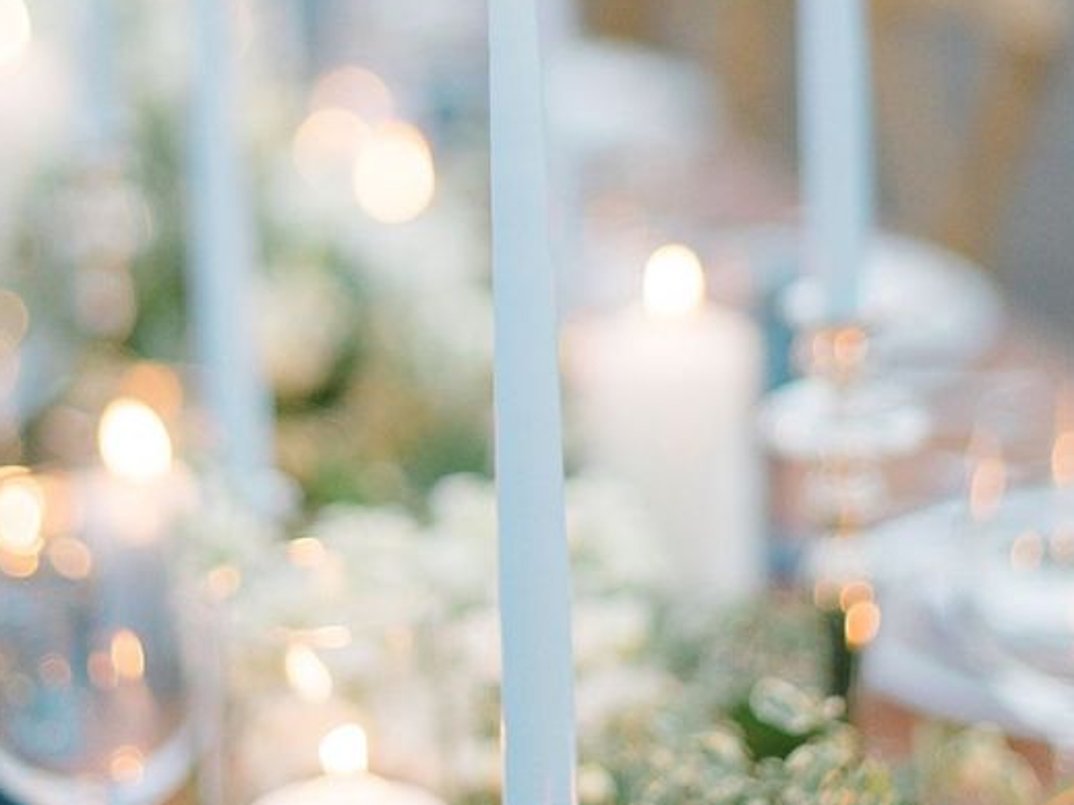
(1) Straight-line distance, the white flower cluster located at column 414, row 623 to the clear wine glass located at column 83, row 764 (feet)?
Solution: 0.4 feet
(2) What's the range from the camera to the clear wine glass located at column 83, row 764 (feet)?
Solution: 4.5 feet
